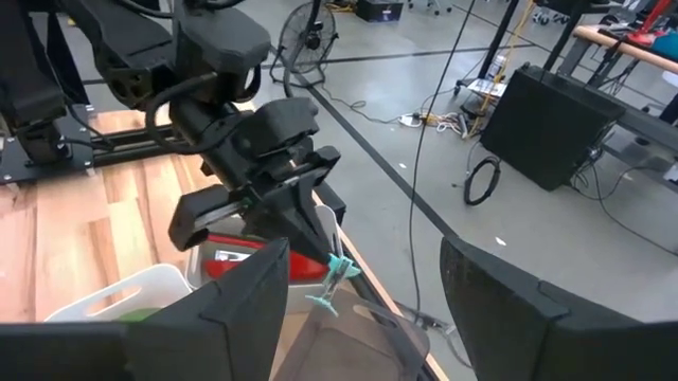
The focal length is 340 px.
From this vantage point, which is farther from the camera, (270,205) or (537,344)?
(270,205)

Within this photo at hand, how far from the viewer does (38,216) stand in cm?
52.2

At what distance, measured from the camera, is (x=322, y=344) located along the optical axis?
44.4 centimetres

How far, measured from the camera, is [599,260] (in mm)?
1818

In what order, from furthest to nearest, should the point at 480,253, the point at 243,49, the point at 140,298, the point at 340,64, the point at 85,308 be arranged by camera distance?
1. the point at 340,64
2. the point at 140,298
3. the point at 85,308
4. the point at 243,49
5. the point at 480,253

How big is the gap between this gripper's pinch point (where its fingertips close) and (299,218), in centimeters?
19.6

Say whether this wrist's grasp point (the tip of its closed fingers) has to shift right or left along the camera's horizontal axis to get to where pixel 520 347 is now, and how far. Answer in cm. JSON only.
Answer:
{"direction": "right", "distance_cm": 2.6}

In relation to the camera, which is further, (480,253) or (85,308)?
(85,308)

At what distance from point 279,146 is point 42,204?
1.624 feet

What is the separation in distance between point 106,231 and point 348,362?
408 millimetres

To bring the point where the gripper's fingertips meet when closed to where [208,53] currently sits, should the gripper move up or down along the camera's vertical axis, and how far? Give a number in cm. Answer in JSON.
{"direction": "up", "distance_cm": 12.3}

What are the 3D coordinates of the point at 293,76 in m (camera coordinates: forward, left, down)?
(2.858, 0.356, -0.964)

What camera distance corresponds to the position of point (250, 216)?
0.951ft

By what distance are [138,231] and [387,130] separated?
211.2 centimetres

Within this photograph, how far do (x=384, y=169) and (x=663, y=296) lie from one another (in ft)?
5.098

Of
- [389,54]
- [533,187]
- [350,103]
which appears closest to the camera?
[533,187]

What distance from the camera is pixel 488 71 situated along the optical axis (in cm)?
309.0

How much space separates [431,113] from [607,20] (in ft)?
3.975

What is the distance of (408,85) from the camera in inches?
120.48

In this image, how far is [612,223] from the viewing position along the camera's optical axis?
205.2 centimetres

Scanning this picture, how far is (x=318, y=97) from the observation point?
2.674 metres

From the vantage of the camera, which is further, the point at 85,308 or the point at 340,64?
the point at 340,64

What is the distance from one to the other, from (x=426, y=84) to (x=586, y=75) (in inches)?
48.19

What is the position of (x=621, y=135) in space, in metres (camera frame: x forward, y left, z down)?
(2.343, -1.966, -0.388)

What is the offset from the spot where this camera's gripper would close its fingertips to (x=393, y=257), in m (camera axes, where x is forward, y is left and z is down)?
(1.531, -0.261, 0.295)

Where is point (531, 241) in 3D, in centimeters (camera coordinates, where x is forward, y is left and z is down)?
(185.2, -105.8, 27.0)

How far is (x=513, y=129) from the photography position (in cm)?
224.2
